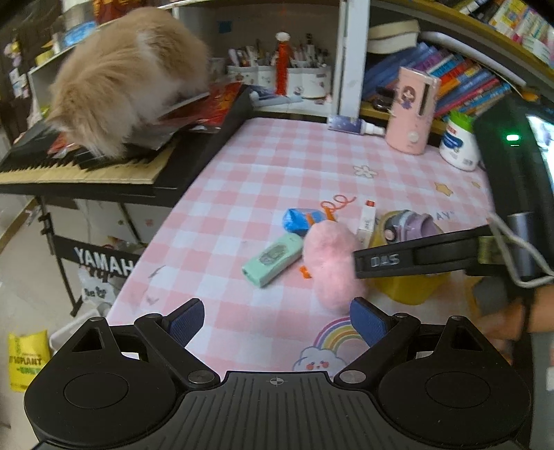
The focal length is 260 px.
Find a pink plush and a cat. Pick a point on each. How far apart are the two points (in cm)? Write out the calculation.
Pink plush: pixel (329, 244), depth ≈ 20.7 cm
Cat: pixel (118, 80), depth ≈ 24.0 cm
Gap in the image plane ≈ 32.4 cm
Depth gap = 24.0 - 20.7 = 3.3 cm
Distance = √(gap in the image plane² + depth gap²) = √(32.4² + 3.3²) = 32.6 cm
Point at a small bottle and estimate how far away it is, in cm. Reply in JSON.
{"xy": [353, 125], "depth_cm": 47.2}
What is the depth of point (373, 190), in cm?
35.1
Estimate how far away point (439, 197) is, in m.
0.348
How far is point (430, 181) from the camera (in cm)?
37.9
